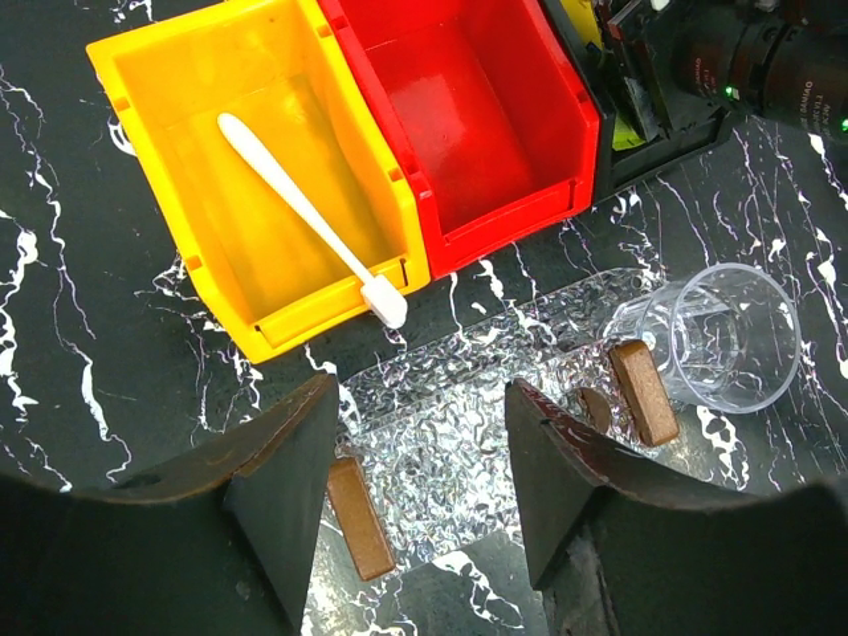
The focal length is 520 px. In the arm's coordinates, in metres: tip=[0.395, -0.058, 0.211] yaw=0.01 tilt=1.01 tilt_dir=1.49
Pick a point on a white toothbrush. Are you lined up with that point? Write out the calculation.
White toothbrush: at (384, 298)
Where the gripper would land, going straight down: (375, 391)
Gap right in the image ≈ 0.000 m
Gap up in the image ≈ 0.052 m
Image right, in the arm's axes = (cos(yaw), sin(yaw)) = (cos(0.01), sin(0.01)) = (1.000, 0.010)
Image up, in the arm's axes = (-sin(yaw), cos(yaw)) = (-0.010, 1.000)
Move = gap right * image right + gap up * image up = 0.000 * (1.000, 0.010) + 0.052 * (-0.010, 1.000) = (-0.001, 0.052) m
Target = tip + move = (0.395, -0.058) + (-0.001, 0.052) = (0.394, -0.006) m
Length of the move = sqrt((-0.001)^2 + 0.052^2) = 0.052 m
Lined up (within 0.02 m)? 0.052 >= 0.02, so no
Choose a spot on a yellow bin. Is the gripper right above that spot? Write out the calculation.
Yellow bin: at (263, 62)
Where the gripper would land, going straight down: (375, 391)
Gap right in the image ≈ -0.079 m
Gap up in the image ≈ 0.203 m
Image right, in the arm's axes = (cos(yaw), sin(yaw)) = (cos(0.01), sin(0.01)) = (1.000, 0.010)
Image up, in the arm's axes = (-sin(yaw), cos(yaw)) = (-0.010, 1.000)
Move = gap right * image right + gap up * image up = -0.079 * (1.000, 0.010) + 0.203 * (-0.010, 1.000) = (-0.081, 0.202) m
Target = tip + move = (0.395, -0.058) + (-0.081, 0.202) = (0.314, 0.144) m
Length of the move = sqrt((-0.081)^2 + 0.202^2) = 0.218 m
Lined up (within 0.02 m)? 0.218 >= 0.02, so no
